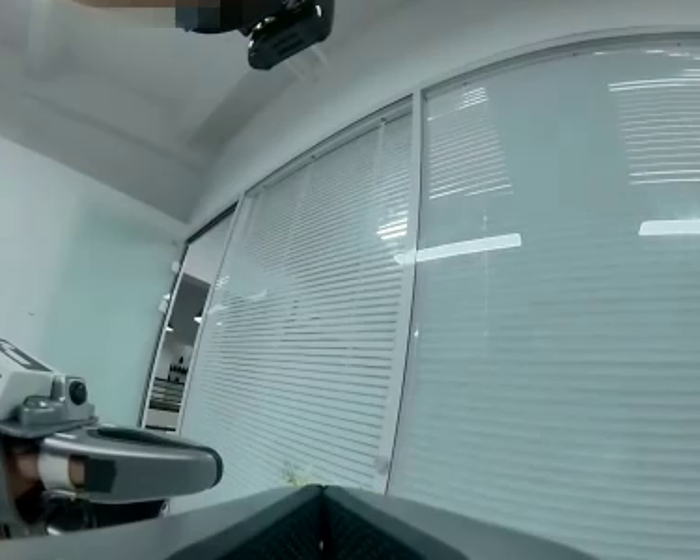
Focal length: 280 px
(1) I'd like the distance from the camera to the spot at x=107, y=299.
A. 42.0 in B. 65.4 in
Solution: B
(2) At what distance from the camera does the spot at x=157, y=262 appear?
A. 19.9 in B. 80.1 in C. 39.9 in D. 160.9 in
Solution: B
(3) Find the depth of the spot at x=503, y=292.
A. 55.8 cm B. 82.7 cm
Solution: A
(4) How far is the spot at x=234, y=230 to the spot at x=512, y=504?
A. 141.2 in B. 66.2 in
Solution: B
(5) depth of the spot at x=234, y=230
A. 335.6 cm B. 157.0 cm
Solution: B
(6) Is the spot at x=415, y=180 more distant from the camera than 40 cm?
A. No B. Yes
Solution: B
